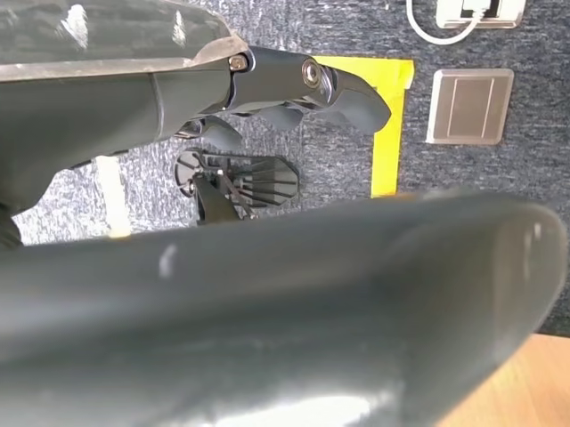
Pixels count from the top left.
How far from the camera would you say point (535, 80) is? Tell me briefly.
=> Around 0.650 m.
Point (322, 190) or point (403, 77): which one is farther away from the camera? Tell me briefly.
=> Point (322, 190) is further.
Tell me the distance from the viewpoint to point (414, 137). Tell me briefly.
=> Close to 0.713 m.
Distance from camera to point (425, 100): does it exceed 0.4 m? Reply YES or NO.
=> YES
Please report the distance between the lens and point (465, 137). Tell me briefly.
=> Roughly 0.701 m from the viewpoint.
distance camera point (232, 164)
Tell me briefly.
=> Maybe 0.760 m.
